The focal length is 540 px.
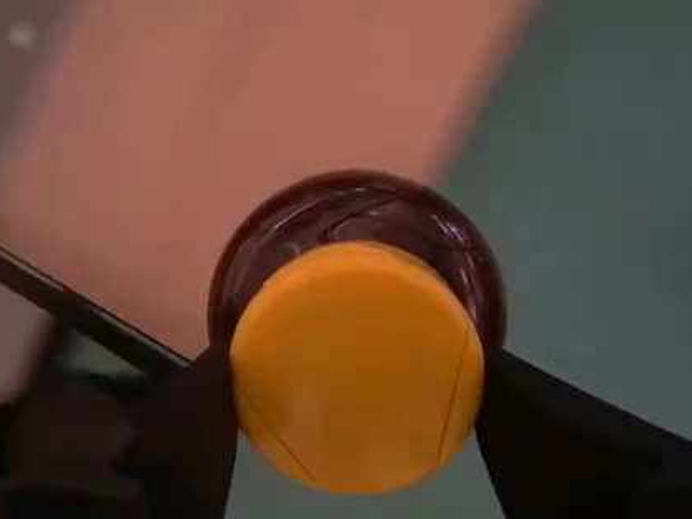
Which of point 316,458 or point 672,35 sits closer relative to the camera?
point 316,458

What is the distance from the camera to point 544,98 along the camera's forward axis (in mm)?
379

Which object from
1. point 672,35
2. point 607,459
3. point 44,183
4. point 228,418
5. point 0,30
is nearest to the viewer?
point 607,459

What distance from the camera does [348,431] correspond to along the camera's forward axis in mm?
94

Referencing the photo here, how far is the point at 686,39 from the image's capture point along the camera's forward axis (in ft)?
1.205

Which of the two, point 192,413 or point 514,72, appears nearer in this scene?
point 192,413

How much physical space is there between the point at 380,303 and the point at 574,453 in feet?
0.115

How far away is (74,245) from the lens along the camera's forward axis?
0.262 metres

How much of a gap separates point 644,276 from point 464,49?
0.218 m

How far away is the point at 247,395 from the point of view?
9.4 centimetres

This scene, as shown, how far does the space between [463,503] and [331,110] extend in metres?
0.287

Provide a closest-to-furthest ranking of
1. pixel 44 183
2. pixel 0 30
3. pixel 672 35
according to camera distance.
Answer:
pixel 44 183 < pixel 672 35 < pixel 0 30

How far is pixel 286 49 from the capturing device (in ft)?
0.826

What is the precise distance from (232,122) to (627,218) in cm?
27.0

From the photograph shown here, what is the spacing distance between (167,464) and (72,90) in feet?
0.849

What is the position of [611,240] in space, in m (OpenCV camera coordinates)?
(0.176, -0.012, 0.371)

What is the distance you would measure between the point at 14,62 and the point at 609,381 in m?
1.284

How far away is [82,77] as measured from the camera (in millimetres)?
265

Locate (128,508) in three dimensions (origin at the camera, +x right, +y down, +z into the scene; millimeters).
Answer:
(-23, 26, 53)

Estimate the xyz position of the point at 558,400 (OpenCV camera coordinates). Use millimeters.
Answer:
(31, 21, 81)

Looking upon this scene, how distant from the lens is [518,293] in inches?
14.90

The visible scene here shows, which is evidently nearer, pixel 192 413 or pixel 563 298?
pixel 192 413

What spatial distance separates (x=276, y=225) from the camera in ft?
0.368
